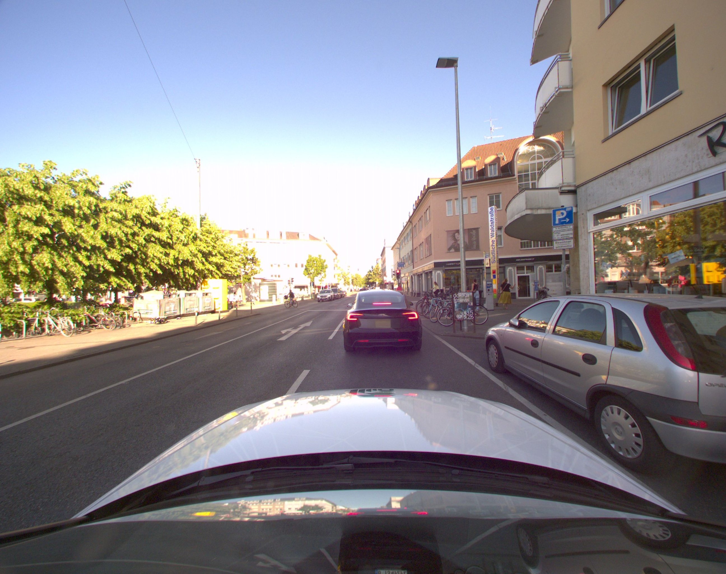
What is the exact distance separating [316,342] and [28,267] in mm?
10836

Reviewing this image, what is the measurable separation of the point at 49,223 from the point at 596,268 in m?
18.8

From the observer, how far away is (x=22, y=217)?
394 inches

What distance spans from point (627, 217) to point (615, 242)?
62.1 inches

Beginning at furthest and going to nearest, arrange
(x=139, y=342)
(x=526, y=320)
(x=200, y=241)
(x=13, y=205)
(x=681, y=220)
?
1. (x=200, y=241)
2. (x=681, y=220)
3. (x=13, y=205)
4. (x=139, y=342)
5. (x=526, y=320)

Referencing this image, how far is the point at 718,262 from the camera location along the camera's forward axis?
17.6 feet

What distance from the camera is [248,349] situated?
271 inches

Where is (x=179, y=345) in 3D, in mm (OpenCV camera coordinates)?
(-5872, 1834, 8447)

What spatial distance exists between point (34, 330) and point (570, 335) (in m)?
16.8

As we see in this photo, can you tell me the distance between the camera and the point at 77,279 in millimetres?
10895

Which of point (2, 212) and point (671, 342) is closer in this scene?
point (671, 342)

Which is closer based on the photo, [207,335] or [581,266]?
[581,266]

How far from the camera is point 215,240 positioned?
67.7 ft

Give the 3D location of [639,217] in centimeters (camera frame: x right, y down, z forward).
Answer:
(662, -164, 661)

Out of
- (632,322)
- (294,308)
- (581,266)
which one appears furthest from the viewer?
(294,308)

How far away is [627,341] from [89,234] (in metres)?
16.8

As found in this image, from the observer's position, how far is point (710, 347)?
2.11m

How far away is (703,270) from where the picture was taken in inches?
221

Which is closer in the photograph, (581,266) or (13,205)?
(581,266)

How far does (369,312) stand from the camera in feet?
19.4

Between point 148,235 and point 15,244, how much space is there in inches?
206

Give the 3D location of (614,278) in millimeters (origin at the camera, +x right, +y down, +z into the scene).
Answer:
(6779, -199, 7473)

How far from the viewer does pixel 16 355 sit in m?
7.46
